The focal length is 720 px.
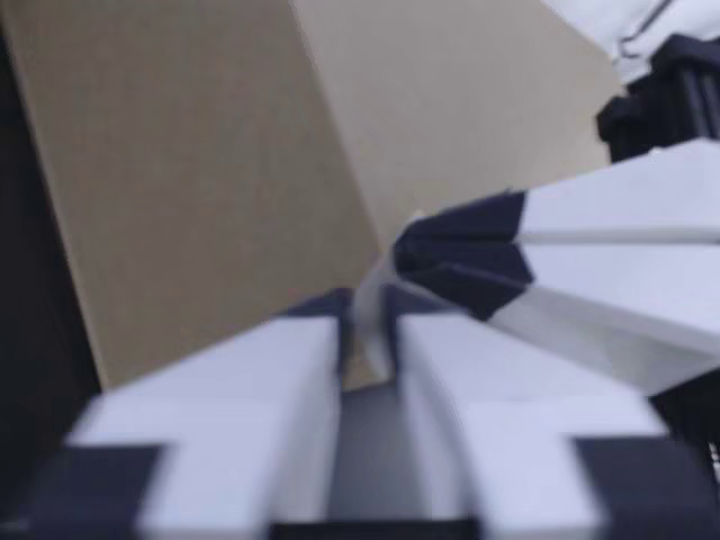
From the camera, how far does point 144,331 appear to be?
226 mm

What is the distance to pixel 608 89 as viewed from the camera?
0.481 meters

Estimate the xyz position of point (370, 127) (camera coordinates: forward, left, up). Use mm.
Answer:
(196, 3, 38)

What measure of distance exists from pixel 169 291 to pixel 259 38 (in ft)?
0.263

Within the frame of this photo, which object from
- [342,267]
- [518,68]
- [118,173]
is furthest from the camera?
[518,68]

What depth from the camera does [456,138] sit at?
0.241m

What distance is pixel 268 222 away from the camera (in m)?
0.196

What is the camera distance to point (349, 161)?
0.182m

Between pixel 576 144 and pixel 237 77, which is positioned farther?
pixel 576 144

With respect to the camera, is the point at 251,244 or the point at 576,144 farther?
the point at 576,144

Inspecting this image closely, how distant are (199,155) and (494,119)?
0.122 m

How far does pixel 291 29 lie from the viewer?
190mm

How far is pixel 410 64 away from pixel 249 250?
84 mm

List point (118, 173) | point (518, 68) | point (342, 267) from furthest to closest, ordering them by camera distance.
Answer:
point (518, 68), point (118, 173), point (342, 267)

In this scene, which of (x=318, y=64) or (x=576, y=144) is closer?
(x=318, y=64)

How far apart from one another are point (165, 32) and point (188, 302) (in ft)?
0.268

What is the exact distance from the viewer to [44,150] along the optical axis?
0.251 meters

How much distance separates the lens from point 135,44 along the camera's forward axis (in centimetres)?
22.4

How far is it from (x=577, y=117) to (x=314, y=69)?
0.234m

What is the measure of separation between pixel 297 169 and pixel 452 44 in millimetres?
114

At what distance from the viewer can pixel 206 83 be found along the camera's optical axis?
0.678 feet

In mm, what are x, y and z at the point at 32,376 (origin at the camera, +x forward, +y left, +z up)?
(219, 107, -34)

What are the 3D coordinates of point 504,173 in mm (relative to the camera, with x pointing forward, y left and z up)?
(263, -45, 34)
